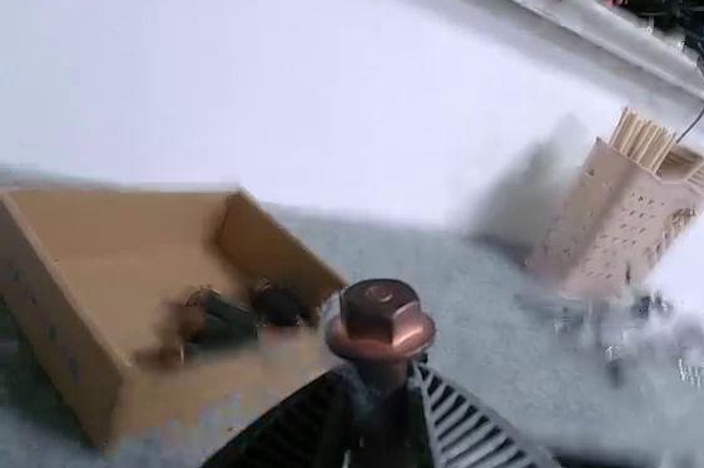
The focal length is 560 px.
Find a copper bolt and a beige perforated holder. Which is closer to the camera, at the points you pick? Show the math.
Copper bolt: at (378, 319), depth ≈ 11.6 cm
Beige perforated holder: at (626, 205), depth ≈ 54.5 cm
Depths: 11.6 < 54.5
Closer to the camera: copper bolt
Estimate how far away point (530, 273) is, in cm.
56.0
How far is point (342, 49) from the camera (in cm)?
45.1
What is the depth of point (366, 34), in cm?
45.2
